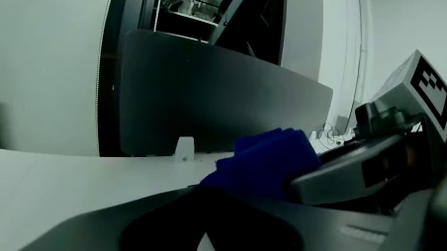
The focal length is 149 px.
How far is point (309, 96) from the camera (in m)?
0.475
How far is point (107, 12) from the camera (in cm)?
33.3
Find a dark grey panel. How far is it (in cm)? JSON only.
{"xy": [219, 101], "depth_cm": 32.2}
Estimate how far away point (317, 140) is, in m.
0.595
